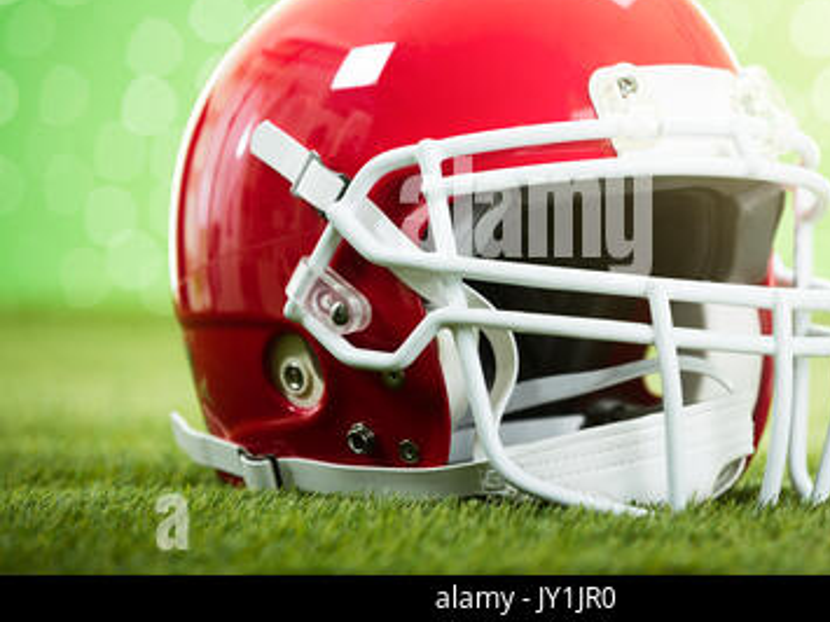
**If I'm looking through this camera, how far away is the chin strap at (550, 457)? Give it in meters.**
about 0.811 m

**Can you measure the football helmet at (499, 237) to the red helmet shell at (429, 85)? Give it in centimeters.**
about 8.1 cm

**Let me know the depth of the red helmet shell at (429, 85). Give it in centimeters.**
about 82.2 cm

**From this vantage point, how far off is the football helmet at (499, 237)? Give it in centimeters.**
about 85.3 cm

